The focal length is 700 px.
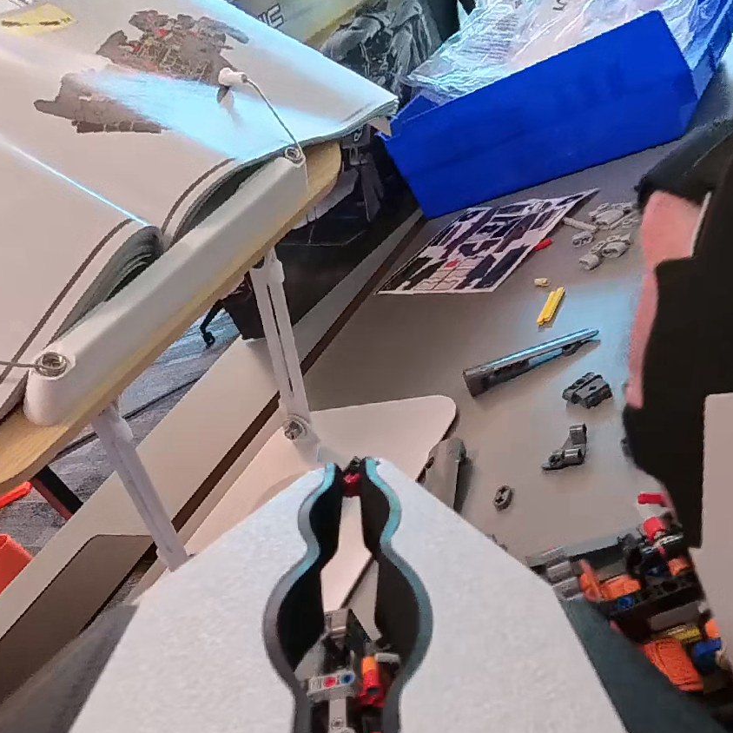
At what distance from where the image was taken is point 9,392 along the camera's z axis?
0.925 feet

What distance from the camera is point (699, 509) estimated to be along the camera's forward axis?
6.96 inches

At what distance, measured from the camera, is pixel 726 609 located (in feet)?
0.59

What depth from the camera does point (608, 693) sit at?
0.244 feet

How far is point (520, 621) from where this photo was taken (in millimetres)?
87

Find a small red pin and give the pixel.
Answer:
(351, 476)

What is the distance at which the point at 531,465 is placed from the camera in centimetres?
38.4

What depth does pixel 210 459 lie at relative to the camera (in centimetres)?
58.6

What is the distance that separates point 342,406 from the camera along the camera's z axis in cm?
55.6
